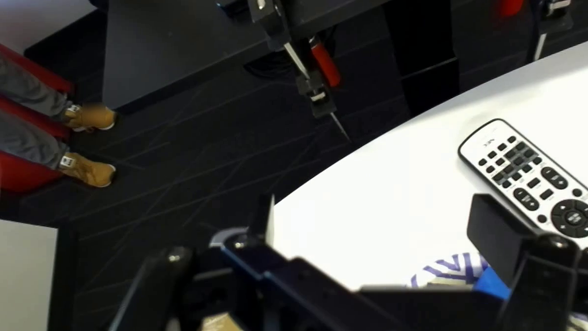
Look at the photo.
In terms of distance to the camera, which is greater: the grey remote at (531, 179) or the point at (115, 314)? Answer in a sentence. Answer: I think the point at (115, 314).
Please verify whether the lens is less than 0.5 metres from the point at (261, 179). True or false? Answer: False.
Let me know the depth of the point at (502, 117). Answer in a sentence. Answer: It's 0.33 metres away.
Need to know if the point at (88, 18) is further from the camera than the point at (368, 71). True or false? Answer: True.
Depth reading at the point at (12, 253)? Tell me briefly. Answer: Depth: 1.40 metres.
